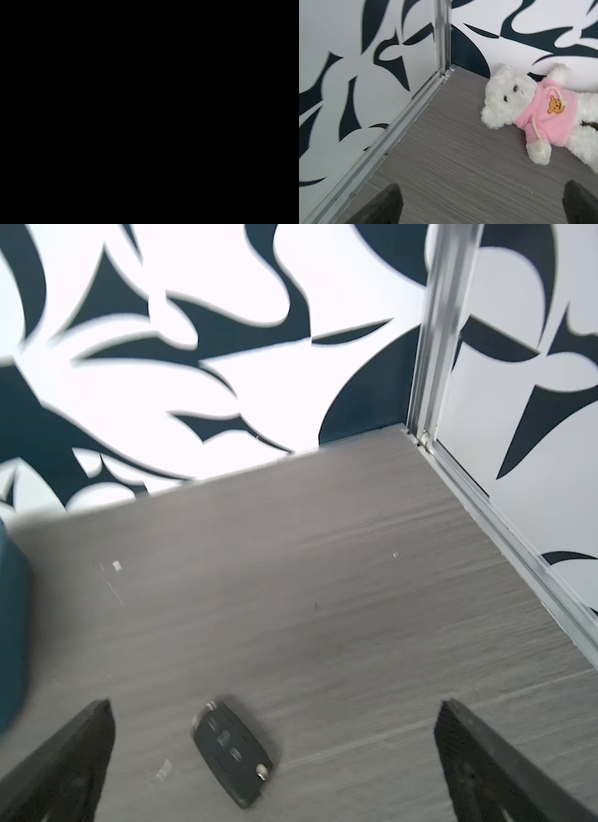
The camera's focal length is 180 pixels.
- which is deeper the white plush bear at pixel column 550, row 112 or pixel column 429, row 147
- pixel column 429, row 147
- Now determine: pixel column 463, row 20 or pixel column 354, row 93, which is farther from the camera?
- pixel column 463, row 20
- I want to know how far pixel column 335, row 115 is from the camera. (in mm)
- 336 mm
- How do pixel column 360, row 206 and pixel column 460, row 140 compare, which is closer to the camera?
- pixel column 360, row 206
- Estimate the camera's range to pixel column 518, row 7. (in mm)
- 349 mm
